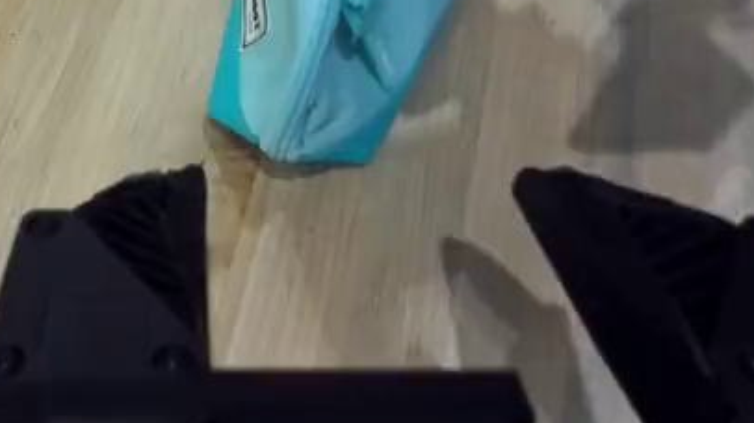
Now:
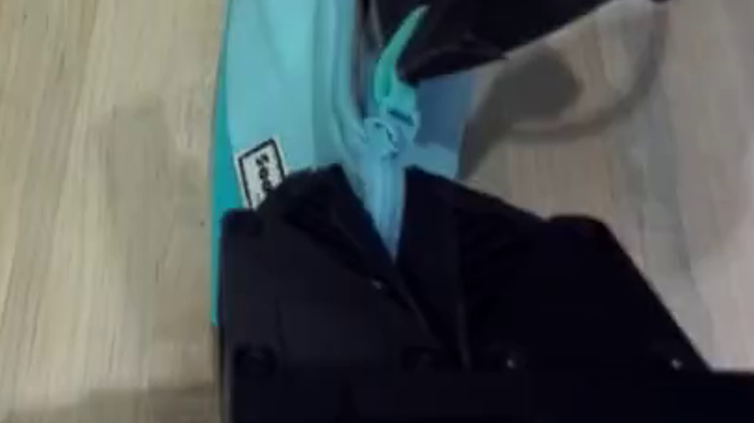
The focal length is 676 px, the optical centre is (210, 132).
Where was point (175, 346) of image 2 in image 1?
[186, 129]
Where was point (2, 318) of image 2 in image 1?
[56, 87]
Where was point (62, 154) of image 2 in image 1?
out of view
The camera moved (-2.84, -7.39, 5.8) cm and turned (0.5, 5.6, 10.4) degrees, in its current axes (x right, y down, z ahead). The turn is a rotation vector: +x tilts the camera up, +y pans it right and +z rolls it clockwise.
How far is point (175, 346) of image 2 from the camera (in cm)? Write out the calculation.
Same point in image 1: (186, 129)
Lens distortion: small
With the camera's turn undone = (186, 129) rotated by (-0.5, -5.6, -10.4) degrees = (120, 145)
Disparity in y = 145 - 346 = -201 px
Pixels from centre = 145 - 132 = 13 px
Depth = (focal length * move down - pixels from centre * move ahead) / disparity = (676 * (-7.39) - 13 * 5.8) / (-201) = (-4995.64 - 75.4) / (-201) = -5071.04 / (-201) = 25.2 cm
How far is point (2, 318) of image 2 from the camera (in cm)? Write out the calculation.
Same point in image 1: (56, 87)
Lens distortion: small
With the camera's turn undone = (56, 87) rotated by (-0.5, -5.6, -10.4) degrees = (-20, 127)
Disparity in y = 127 - 318 = -191 px
Pixels from centre = 127 - 132 = -5 px
Depth = (focal length * move down - pixels from centre * move ahead) / disparity = (676 * (-7.39) - (-5) * 5.8) / (-191) = (-4995.64 - (-29)) / (-191) = -4966.64 / (-191) = 26.0 cm
